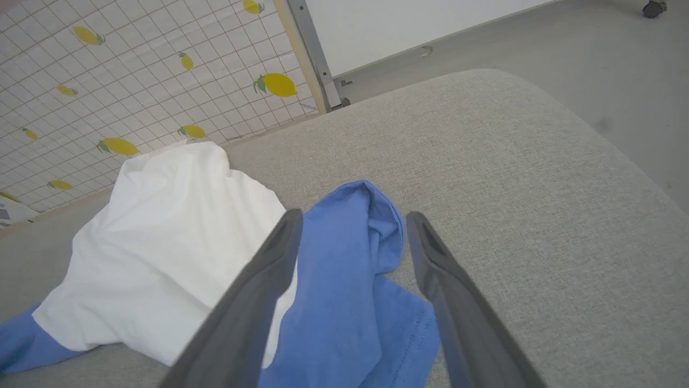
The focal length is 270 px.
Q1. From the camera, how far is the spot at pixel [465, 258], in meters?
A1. 0.214 meters.

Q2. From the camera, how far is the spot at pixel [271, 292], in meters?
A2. 0.076 meters.

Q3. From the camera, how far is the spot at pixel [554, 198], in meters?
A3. 0.231 meters.

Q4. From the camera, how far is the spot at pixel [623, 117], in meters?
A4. 0.701 meters.

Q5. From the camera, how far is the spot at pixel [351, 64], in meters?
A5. 1.010 meters.

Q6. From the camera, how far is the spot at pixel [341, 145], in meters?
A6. 0.334 meters.

